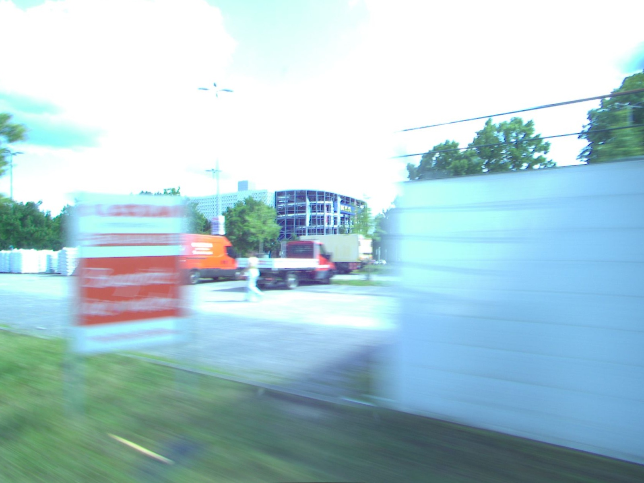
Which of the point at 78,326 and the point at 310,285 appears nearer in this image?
the point at 78,326

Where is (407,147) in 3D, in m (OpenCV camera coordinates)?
(0.76, -0.81, 3.55)

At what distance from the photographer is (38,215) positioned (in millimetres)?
41651

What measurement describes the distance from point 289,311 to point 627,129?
9034 mm

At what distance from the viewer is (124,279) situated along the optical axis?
10.3ft

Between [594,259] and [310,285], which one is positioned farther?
[310,285]

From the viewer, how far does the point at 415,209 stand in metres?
3.13

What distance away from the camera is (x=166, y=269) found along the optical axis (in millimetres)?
3318

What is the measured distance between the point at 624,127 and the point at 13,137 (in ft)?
32.8

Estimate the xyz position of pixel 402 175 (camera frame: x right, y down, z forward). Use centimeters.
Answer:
(71, -55, 349)

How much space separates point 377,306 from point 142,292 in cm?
969

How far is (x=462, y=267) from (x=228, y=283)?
20.1 meters

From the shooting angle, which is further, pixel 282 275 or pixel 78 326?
pixel 282 275

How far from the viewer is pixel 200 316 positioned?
31.1ft

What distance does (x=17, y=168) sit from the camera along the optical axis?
8.10 meters

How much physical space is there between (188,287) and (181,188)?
77.7 m

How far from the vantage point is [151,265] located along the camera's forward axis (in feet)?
10.6

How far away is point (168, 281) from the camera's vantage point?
3.32 meters

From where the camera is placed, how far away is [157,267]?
3.27 meters

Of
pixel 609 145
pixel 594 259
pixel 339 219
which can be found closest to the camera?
pixel 594 259

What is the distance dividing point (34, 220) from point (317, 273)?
123ft

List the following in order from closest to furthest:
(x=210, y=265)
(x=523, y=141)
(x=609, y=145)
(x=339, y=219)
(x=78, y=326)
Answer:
(x=523, y=141) < (x=78, y=326) < (x=609, y=145) < (x=210, y=265) < (x=339, y=219)

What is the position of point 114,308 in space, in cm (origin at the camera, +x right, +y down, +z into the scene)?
(-163, 50, 309)
